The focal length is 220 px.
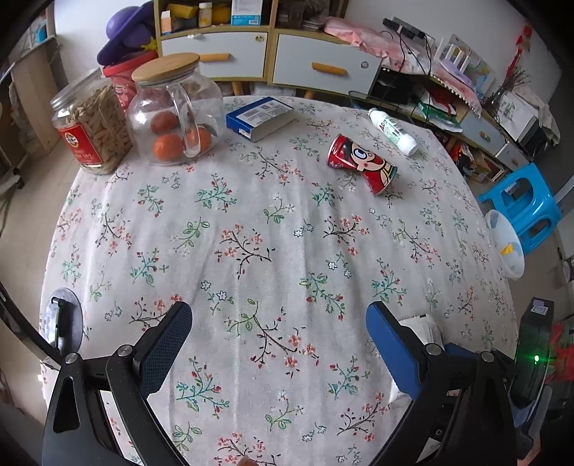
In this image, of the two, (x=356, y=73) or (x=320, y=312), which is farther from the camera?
(x=356, y=73)

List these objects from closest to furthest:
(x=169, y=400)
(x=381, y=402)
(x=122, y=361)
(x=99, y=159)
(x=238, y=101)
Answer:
1. (x=122, y=361)
2. (x=169, y=400)
3. (x=381, y=402)
4. (x=99, y=159)
5. (x=238, y=101)

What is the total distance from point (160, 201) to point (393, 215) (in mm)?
288

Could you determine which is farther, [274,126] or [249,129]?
[274,126]

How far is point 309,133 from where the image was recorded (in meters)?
0.305

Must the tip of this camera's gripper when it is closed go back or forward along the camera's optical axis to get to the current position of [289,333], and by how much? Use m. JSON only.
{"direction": "forward", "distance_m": 0.049}

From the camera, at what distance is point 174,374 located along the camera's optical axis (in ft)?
0.485

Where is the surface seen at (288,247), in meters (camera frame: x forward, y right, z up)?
(0.217, 0.008, -0.005)

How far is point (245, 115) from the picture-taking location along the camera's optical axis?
0.891 feet

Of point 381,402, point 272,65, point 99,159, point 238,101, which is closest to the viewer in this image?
point 381,402

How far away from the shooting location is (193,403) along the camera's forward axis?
0.454 feet

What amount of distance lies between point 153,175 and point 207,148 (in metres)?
0.078

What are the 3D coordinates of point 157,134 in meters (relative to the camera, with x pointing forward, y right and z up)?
(0.201, -0.140, 0.122)

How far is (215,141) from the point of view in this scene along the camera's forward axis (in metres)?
0.265

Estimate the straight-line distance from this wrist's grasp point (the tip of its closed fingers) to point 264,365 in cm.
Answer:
7.8

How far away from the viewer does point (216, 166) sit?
252mm

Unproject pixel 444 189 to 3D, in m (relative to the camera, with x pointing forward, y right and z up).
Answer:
(0.313, 0.301, 0.096)

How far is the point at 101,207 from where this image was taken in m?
0.208

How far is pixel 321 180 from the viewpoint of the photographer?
0.862 ft

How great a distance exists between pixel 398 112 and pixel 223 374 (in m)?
1.057

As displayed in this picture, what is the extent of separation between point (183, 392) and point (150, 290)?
0.098m

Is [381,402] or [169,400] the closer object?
[169,400]

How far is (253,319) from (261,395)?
0.068 meters

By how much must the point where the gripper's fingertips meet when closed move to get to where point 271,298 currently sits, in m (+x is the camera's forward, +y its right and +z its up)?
(0.061, -0.007, -0.016)

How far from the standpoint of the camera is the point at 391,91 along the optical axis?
630mm

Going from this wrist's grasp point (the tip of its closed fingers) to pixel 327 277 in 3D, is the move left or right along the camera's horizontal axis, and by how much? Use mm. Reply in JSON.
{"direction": "right", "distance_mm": 45}

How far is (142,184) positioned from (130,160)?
0.063m
